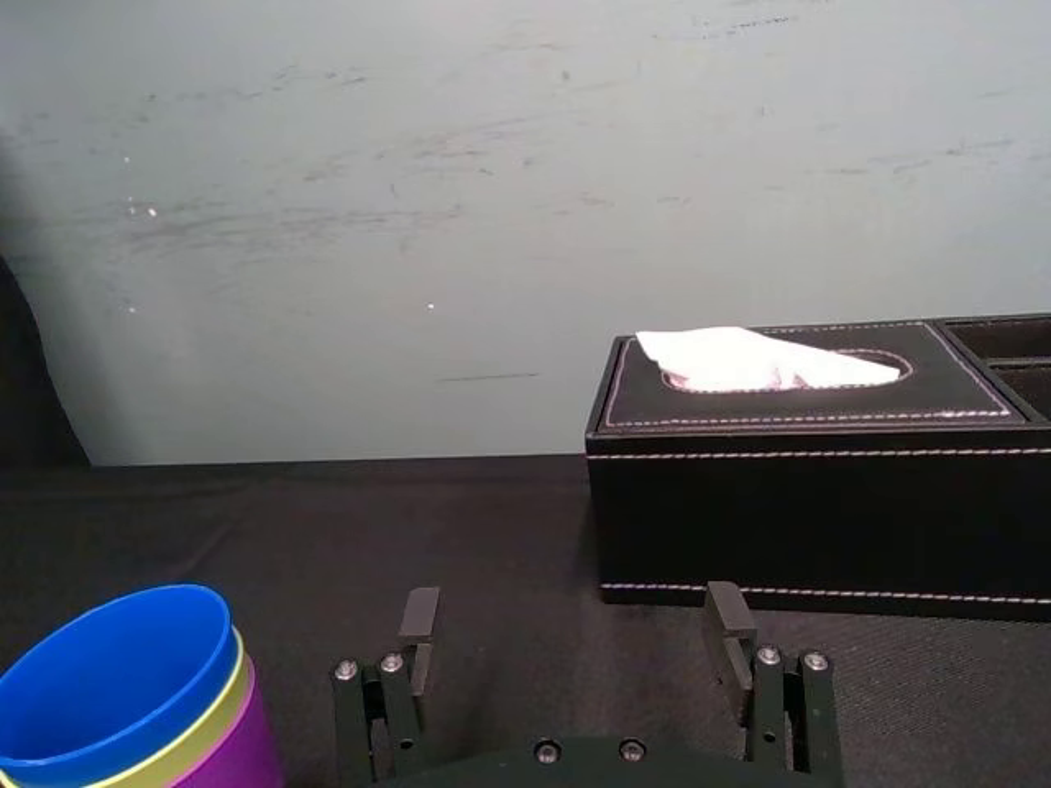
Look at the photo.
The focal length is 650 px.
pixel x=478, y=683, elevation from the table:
0.0 centimeters
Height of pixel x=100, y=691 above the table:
8.2 centimeters
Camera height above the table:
23.1 centimeters
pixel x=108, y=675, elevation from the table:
8.4 centimeters
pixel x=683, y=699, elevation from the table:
0.0 centimeters
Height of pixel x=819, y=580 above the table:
1.9 centimeters
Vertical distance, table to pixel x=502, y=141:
19.8 centimeters
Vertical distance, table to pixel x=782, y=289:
3.0 centimeters
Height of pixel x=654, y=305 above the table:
2.2 centimeters
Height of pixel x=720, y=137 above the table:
17.6 centimeters
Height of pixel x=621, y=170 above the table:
15.8 centimeters
